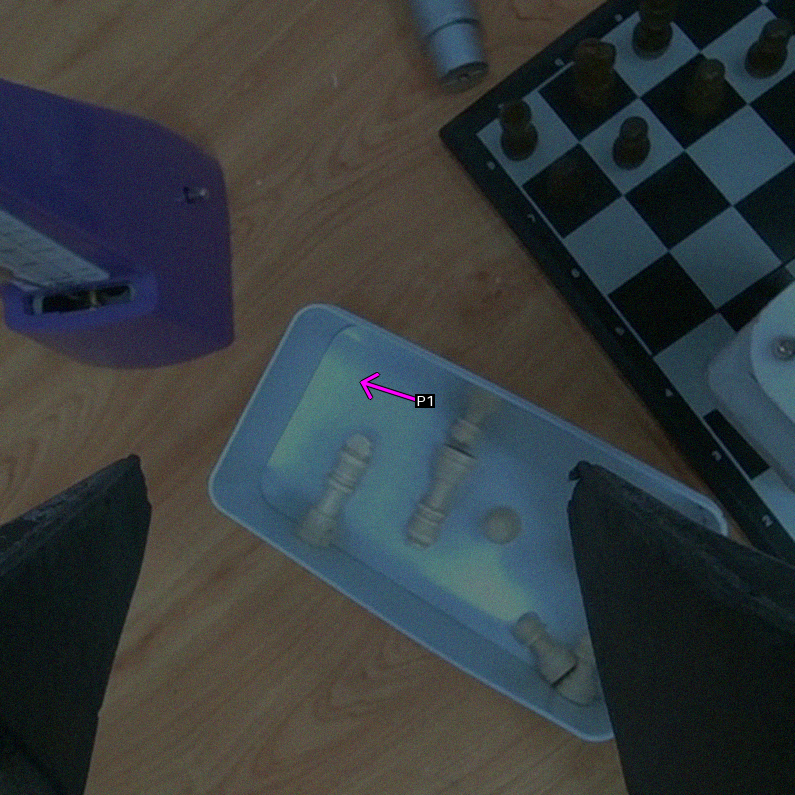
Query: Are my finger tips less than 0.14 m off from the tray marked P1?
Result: No
